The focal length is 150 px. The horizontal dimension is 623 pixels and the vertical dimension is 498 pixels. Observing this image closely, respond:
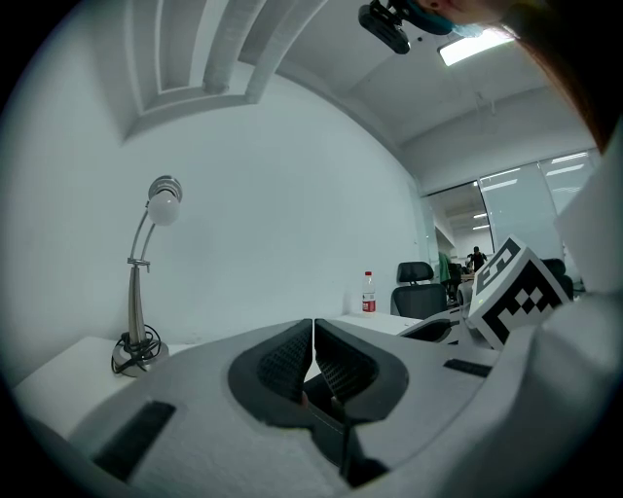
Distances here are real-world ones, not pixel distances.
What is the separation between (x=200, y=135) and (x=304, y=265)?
71.2 centimetres

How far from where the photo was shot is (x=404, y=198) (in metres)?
1.450

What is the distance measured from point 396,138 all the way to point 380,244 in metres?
2.668

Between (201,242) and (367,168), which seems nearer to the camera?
(201,242)

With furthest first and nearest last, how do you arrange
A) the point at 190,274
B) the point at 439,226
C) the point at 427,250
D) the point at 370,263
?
the point at 439,226
the point at 427,250
the point at 370,263
the point at 190,274

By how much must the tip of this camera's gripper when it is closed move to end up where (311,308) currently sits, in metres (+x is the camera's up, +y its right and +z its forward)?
(-0.214, -0.010, 0.506)

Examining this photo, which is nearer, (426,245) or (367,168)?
(367,168)

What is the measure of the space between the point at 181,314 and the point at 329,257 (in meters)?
0.635

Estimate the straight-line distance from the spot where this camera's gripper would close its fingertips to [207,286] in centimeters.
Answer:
46.6

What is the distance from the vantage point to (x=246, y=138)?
540mm

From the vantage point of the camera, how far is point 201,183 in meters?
0.430

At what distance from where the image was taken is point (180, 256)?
375mm

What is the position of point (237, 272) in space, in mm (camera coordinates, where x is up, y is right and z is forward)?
(-86, -260, 470)

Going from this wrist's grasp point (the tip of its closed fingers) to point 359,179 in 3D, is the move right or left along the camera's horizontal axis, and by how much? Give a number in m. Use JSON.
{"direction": "right", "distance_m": 0.328}

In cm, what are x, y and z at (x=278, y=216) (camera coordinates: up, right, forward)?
(12.9, -13.7, 58.4)

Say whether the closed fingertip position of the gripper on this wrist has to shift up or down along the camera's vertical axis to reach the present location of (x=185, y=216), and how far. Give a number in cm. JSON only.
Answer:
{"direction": "up", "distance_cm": 15.9}

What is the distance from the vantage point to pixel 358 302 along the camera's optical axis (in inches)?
31.18

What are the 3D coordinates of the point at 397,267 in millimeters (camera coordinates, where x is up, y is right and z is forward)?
(-168, 711, 1120)

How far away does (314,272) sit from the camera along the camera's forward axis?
0.647 meters

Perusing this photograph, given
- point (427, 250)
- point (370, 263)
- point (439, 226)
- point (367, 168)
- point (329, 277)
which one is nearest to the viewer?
point (329, 277)

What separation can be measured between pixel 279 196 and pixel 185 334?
0.619 meters

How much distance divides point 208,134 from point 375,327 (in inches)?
42.31

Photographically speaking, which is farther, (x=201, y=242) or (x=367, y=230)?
(x=367, y=230)

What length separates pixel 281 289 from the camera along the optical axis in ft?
1.811

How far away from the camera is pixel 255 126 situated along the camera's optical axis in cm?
56.9

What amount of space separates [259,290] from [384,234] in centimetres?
94.4

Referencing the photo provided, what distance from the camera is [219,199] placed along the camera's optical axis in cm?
46.2
